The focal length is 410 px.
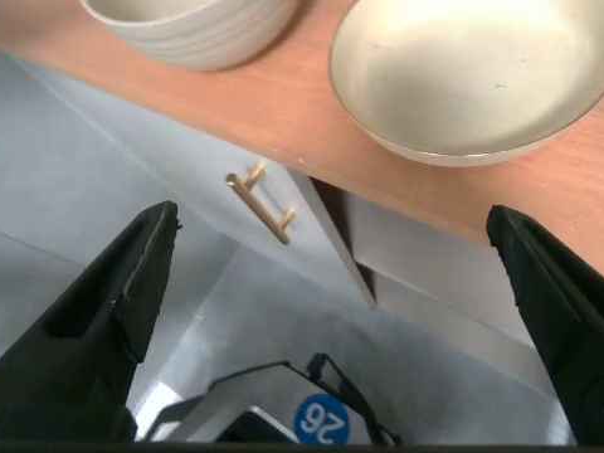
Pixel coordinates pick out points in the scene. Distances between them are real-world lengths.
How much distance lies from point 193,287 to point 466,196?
88.9cm

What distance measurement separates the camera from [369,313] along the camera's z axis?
93.8cm

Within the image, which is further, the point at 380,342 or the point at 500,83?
the point at 380,342

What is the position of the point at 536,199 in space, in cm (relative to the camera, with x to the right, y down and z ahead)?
(11.2, -1.3, 19.5)

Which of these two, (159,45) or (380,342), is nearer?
(159,45)

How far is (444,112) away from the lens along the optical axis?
22.7cm

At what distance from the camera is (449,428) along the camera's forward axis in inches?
32.26

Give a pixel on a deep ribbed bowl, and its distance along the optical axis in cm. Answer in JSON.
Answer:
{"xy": [188, 25], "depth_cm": 21.9}

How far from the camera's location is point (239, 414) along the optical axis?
2.393 feet

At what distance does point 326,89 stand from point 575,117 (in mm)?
135

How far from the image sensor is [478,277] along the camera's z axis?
496 millimetres

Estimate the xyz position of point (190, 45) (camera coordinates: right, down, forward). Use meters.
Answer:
(-0.064, -0.103, 0.235)

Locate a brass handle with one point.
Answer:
(261,206)

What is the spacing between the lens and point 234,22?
0.23 metres

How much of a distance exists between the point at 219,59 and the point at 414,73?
0.12 meters

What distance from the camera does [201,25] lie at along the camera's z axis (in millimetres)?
221

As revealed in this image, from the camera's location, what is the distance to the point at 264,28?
0.825 ft

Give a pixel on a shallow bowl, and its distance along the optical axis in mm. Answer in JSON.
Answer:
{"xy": [477, 76], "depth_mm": 230}

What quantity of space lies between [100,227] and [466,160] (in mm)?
588
